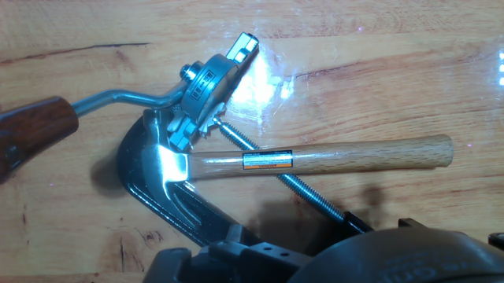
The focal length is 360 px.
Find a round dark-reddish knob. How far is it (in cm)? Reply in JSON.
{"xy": [32, 129], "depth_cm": 22.3}
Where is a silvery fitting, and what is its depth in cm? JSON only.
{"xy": [203, 86], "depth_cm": 33.3}
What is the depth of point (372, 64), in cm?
42.2
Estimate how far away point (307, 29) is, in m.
0.421
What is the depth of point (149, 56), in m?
0.422
